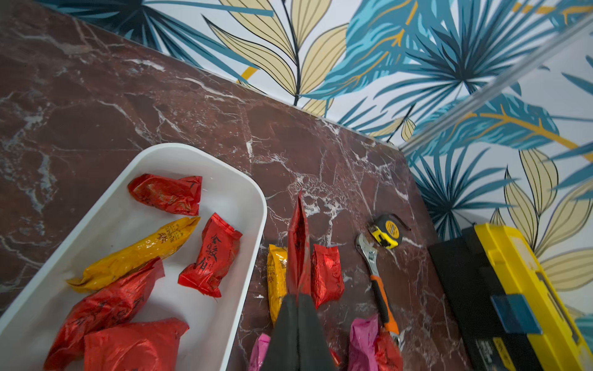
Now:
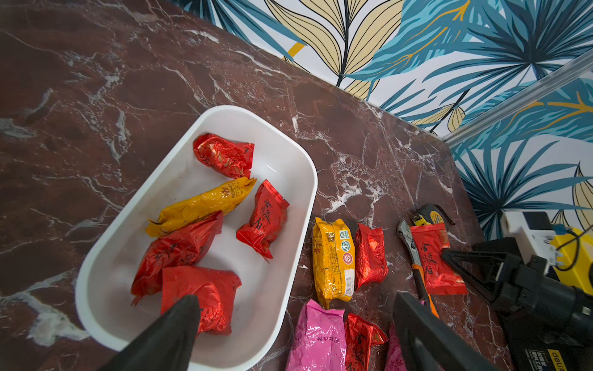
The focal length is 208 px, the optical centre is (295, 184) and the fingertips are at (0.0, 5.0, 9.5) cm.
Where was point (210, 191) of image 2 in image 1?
[143, 240]
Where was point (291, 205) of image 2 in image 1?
[243, 236]
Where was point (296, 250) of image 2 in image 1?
[243, 287]
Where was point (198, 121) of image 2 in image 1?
[133, 163]
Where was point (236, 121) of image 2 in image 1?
[178, 157]
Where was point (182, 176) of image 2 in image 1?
[119, 219]
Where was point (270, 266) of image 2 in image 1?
[219, 304]
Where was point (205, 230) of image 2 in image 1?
[140, 282]
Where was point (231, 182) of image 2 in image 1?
[169, 226]
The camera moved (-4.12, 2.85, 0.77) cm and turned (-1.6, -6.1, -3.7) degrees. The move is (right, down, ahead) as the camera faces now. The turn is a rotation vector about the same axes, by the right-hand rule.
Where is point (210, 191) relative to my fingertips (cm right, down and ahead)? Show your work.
In image 1: (143, 240)
Lens distortion: small
Corrected for the turn = (143, 240) rotated by (1.6, 6.1, 3.7) degrees = (173, 222)
Shift in x = 173 − 210 = -37 px
Pixels from centre = 173 − 295 = -122 px
Depth = (focal length × move right − pixels from centre × move ahead) / shift = (208 × (-4.12) − (-122) × 0.77) / (-37) = (-856.96 − (-93.94)) / (-37) = -763.02 / (-37) = 20.6 cm
Right of the camera = (x − centre x) × depth / focal length = (210 − 295) × 20.6 / 208 = -8.4 cm
Down from the camera = (y − centre y) × depth / focal length = (191 − 184) × 20.6 / 208 = 0.7 cm
Offset = (right, down, depth) − fingertips = (-8.4, 0.7, 20.6) − (0.0, 5.0, 9.5) = (-8.4, -4.3, 11.1) cm
Would the fingertips close on that exact spot? no
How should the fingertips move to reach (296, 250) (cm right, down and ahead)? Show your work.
In image 1: (243, 287)
Lens distortion: small
Corrected for the turn = (243, 287) rotated by (1.6, 6.1, 3.7) degrees = (260, 275)
Shift in x = 260 − 296 = -36 px
Pixels from centre = 260 − 295 = -35 px
Depth = (focal length × move right − pixels from centre × move ahead) / shift = (208 × (-4.12) − (-35) × 0.77) / (-36) = (-856.96 − (-26.95)) / (-36) = -830.01 / (-36) = 23.1 cm
Right of the camera ≈ 0.1 cm
Down from the camera ≈ 6.9 cm
Offset = (right, down, depth) − fingertips = (0.1, 6.9, 23.1) − (0.0, 5.0, 9.5) = (0.1, 1.9, 13.6) cm
Would the fingertips close on that exact spot? no
